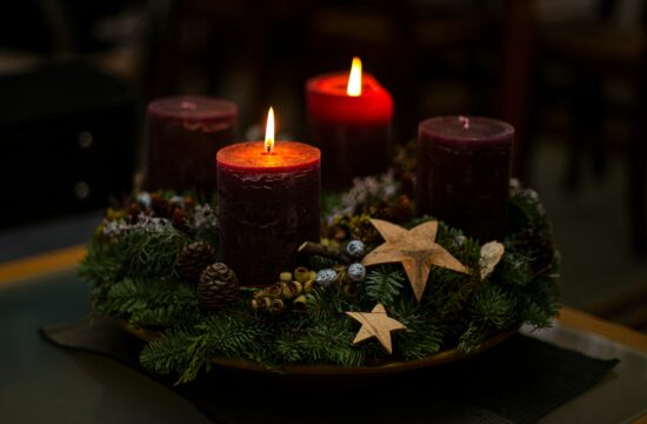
Does the evergreen foliage fall at a range of less than 70 cm from the camera?
No.
Check: the surface at (545, 290) nearer than 72 cm to camera?
No.
So how far away from us is the lit candle near (266, 205) in this picture in centimetres? Roughly is fine. Answer in a sentence.
I'd say 100 cm.
Need depth of the wooden star ornament near (412, 252) from the camera. (Unit: centimetres) Roughly is fine. Tell me briefly.
Maybe 101 cm.
Depth estimate for the pine cone near (217, 286), please. (Unit: centimetres) Roughly is fine. Tell me briefly.
Roughly 99 cm from the viewpoint.
